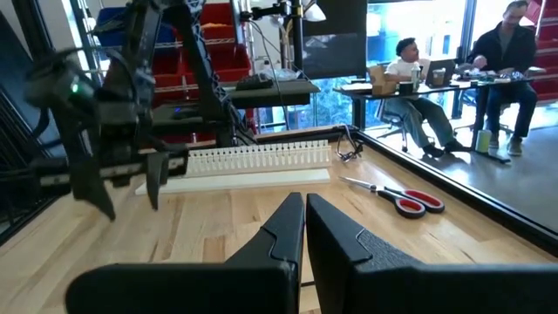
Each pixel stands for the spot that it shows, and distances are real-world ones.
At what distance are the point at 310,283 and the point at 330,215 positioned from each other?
0.264m

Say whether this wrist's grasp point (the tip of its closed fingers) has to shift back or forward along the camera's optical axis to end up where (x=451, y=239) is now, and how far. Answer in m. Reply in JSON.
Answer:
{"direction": "forward", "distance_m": 0.258}

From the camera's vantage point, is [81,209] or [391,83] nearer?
[81,209]

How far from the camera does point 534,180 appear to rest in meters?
2.387

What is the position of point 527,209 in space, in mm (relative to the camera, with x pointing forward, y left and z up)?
(2017, -1768, -370)

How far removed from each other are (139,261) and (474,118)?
370.0 cm

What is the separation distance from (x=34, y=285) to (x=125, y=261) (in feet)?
0.335

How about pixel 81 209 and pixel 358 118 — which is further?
pixel 358 118

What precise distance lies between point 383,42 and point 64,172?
383.9cm

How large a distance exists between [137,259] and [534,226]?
51.1cm

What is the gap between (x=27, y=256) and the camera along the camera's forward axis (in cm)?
40.2

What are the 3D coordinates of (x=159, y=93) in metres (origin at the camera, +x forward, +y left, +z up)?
(2.562, 1.100, 0.580)

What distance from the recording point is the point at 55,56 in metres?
0.369

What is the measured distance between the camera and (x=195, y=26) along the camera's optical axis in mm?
598

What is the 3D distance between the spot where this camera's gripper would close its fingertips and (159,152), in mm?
336

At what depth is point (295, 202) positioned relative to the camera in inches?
3.63

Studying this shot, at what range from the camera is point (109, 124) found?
13.84 inches

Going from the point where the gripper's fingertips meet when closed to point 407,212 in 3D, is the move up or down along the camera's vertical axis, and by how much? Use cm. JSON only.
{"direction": "down", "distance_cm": 6.2}

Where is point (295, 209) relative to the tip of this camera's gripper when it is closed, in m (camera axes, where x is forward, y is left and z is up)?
(-0.023, 0.006, 0.003)

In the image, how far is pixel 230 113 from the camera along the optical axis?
2.374 ft

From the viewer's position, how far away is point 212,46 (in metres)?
2.470

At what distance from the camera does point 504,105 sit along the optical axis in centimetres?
289.0

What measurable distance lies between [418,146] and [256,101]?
7.423 ft

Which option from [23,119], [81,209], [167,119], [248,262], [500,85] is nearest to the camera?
[248,262]

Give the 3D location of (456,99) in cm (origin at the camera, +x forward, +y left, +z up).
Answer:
(352.9, -219.3, 72.6)

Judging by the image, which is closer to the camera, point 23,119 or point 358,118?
point 23,119

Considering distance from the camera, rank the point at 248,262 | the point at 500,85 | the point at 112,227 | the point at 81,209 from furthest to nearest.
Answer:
the point at 500,85 > the point at 81,209 > the point at 112,227 > the point at 248,262
